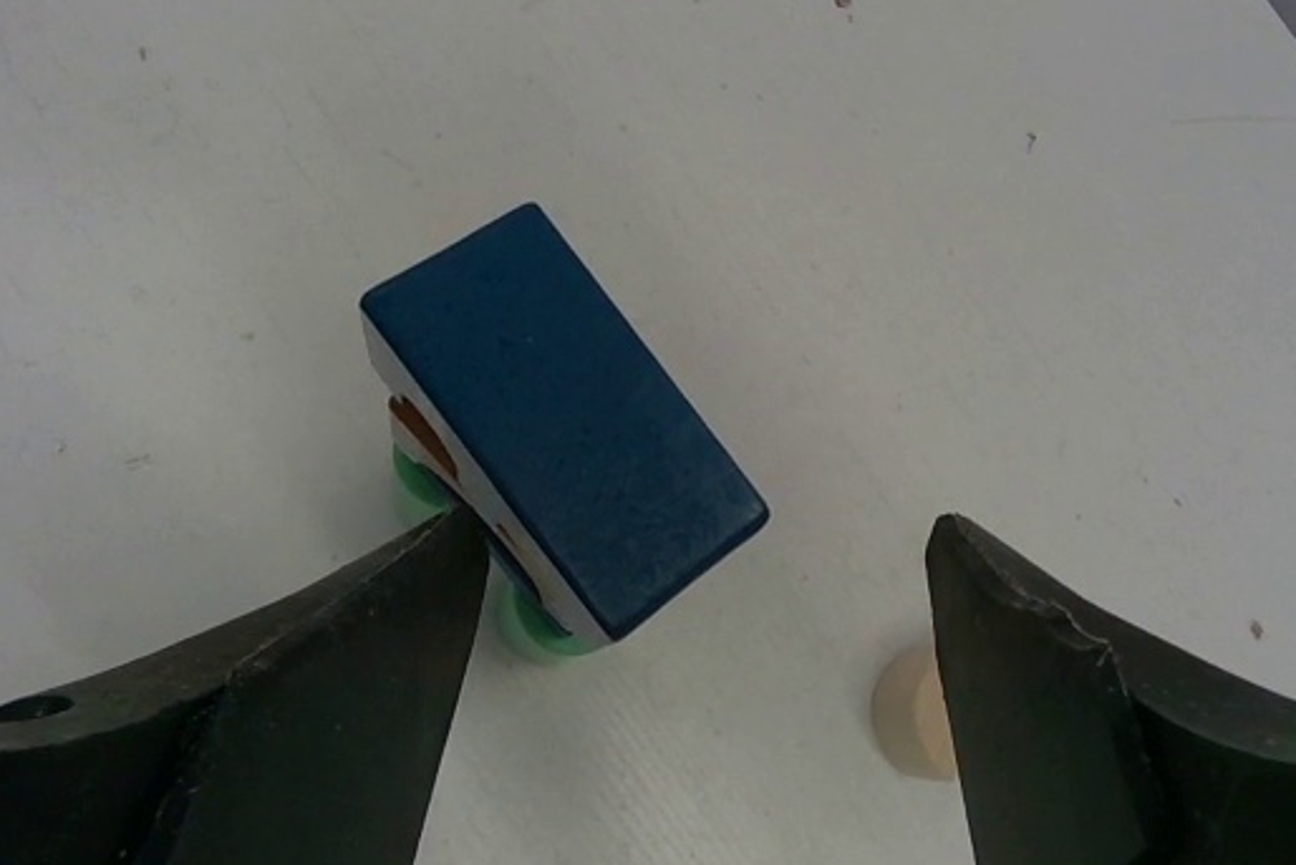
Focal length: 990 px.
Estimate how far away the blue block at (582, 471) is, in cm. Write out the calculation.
Real size ~ 5.8 cm
Edge pixels: (422, 264), (675, 591)
Size in the image = sqrt((675 - 422)**2 + (591 - 264)**2) = 413 px
Depth = focal length * real size / size in the image = 990 * 5.8 / 413 = 13.9 cm
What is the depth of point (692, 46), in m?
0.355
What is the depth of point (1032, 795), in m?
0.098
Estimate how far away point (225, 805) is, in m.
0.078
